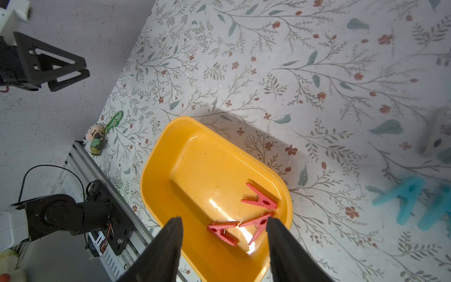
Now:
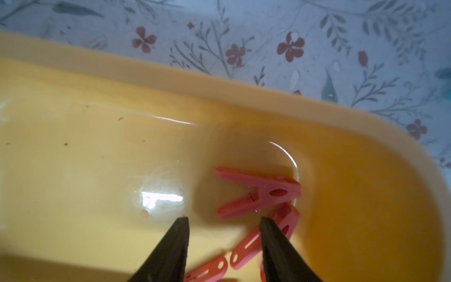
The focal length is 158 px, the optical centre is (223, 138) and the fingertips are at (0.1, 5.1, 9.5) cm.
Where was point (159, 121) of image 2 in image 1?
[234, 158]
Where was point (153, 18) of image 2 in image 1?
[245, 126]
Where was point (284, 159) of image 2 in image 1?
[272, 189]
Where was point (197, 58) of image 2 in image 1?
[255, 142]
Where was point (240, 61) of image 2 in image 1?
[269, 148]
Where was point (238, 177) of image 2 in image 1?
[253, 189]
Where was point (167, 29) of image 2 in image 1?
[248, 130]
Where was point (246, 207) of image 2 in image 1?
[252, 203]
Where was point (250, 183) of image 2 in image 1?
[257, 193]
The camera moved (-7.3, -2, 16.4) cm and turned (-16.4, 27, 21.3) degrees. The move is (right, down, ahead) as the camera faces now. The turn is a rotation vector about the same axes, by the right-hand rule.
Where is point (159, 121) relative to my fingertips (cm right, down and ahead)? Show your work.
In image 1: (234, 158)
Lens distortion: small
Without the rotation = (234, 158) rotated by (16.4, -27, -21.3) degrees = (155, 121)
Disparity in x = 155 - 159 = -4 px, too small to triangulate
Estimated depth ≈ 10.3 cm
Right of the camera = (x - centre x) * depth / focal length = (159 - 223) * 10.3 / 158 = -4.2 cm
Down from the camera = (y - centre y) * depth / focal length = (121 - 138) * 10.3 / 158 = -1.1 cm
From the fingertips = (right, down, depth) - fingertips = (-4.2, -1.1, 10.3) - (0.1, 5.1, 9.5) = (-4.3, -6.2, 0.8) cm
If I closed now, would that point be between the fingertips? no
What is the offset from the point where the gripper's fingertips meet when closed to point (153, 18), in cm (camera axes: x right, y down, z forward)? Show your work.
In image 1: (245, 126)
Lens distortion: small
Without the rotation = (245, 126) rotated by (16.4, -27, -21.3) degrees = (152, 83)
Disparity in y = 83 - 18 = 65 px
Pixels from centre = 83 - 138 = -55 px
Depth = (focal length * move down - pixels from centre * move ahead) / disparity = (158 * (-2) - (-55) * 16.4) / 65 = (-316 - (-902)) / 65 = 586 / 65 = 9.0 cm
Right of the camera ≈ -4.0 cm
Down from the camera ≈ -6.4 cm
From the fingertips = (right, down, depth) - fingertips = (-4.0, -6.4, 9.0) - (0.1, 5.1, 9.5) = (-4.1, -11.5, -0.5) cm
If I closed now, would that point be between the fingertips? no
